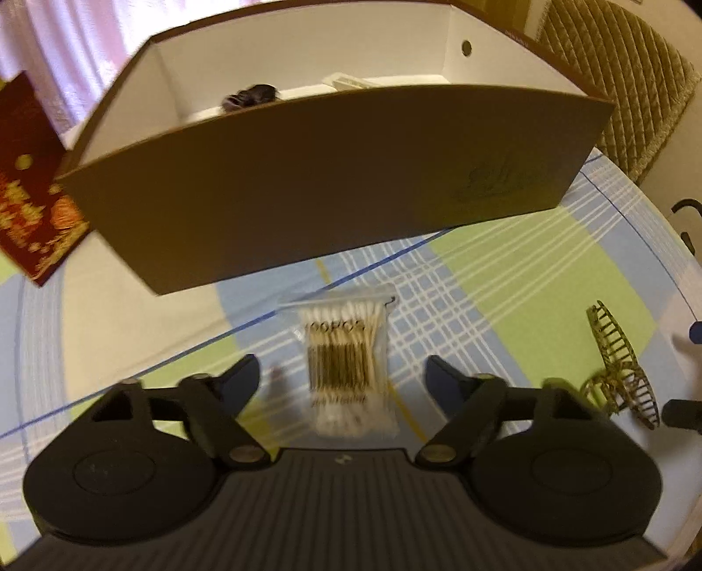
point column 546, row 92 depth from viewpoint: 0.131 m
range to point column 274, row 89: 0.269 m
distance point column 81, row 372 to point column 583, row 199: 0.458 m
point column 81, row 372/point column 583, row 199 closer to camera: point column 81, row 372
